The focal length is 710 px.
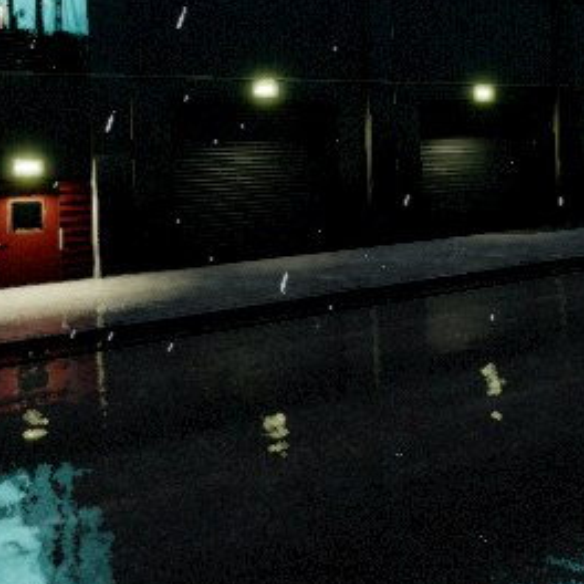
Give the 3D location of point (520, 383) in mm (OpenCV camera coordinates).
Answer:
(3029, 1128, 9573)

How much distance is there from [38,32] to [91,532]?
68.6 ft

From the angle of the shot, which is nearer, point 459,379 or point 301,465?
point 301,465

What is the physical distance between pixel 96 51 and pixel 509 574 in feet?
48.8

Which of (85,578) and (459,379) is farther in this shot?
(459,379)

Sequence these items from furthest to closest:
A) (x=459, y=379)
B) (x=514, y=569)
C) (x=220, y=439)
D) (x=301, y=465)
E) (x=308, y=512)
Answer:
1. (x=459, y=379)
2. (x=220, y=439)
3. (x=301, y=465)
4. (x=308, y=512)
5. (x=514, y=569)

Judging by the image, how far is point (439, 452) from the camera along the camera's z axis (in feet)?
25.2

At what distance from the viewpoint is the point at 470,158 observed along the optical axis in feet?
75.5

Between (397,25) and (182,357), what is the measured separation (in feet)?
44.9

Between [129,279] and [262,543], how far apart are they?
38.6ft

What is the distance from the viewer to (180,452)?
8.05 metres

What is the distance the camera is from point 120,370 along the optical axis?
1104 cm

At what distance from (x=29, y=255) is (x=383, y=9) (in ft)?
39.3

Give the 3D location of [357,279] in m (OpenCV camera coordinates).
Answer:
(1.48, -0.38, 15.91)

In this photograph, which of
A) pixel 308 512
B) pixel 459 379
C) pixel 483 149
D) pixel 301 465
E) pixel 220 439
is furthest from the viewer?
pixel 483 149

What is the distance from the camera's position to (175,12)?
17.4 meters

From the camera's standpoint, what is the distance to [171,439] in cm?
841

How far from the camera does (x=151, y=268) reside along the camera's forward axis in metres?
18.3

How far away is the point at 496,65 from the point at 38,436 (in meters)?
19.3

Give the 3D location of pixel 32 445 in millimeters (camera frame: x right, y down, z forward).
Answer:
(-2847, 1595, 8441)

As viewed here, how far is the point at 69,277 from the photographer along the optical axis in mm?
17464

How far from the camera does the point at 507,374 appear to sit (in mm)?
9952

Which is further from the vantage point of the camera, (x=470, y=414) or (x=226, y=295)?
(x=226, y=295)
